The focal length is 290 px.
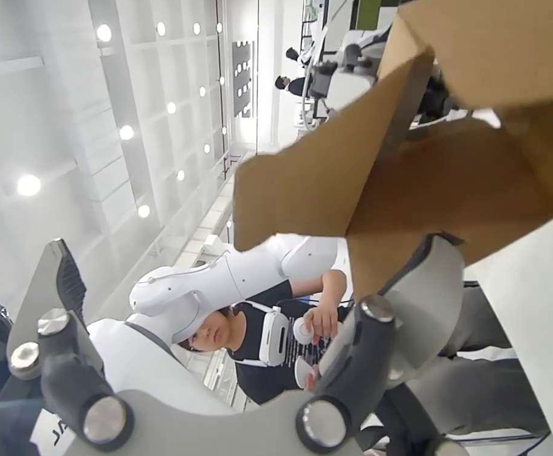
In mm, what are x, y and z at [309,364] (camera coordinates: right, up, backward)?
(86, -377, -829)

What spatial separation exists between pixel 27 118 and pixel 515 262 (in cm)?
499.1

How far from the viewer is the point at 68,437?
266 millimetres

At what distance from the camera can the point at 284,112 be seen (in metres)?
6.50

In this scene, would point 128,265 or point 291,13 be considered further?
point 291,13

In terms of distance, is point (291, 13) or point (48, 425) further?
point (291, 13)

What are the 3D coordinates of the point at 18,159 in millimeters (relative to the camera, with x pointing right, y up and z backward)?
(-3521, 944, -3313)

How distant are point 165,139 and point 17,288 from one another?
3592 millimetres

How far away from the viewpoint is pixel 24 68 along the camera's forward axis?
10.479ft

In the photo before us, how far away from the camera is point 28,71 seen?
326.4 cm

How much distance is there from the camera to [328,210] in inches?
4.47

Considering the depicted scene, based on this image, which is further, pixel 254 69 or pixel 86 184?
pixel 254 69

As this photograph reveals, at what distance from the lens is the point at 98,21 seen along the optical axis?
393.8cm

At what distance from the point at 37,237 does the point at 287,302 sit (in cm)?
446.9

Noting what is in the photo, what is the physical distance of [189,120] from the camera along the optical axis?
6.04 metres

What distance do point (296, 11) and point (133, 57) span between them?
3359 millimetres

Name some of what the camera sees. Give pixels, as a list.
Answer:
- carton (456, 168)
